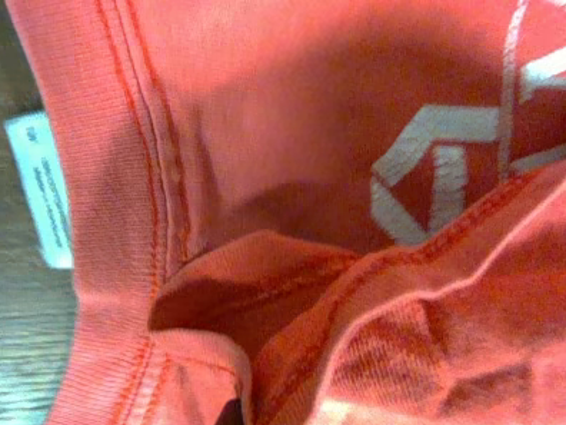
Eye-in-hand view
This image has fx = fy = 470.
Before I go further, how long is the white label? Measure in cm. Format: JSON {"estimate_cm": 3.5}
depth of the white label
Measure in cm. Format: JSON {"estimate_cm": 10.3}
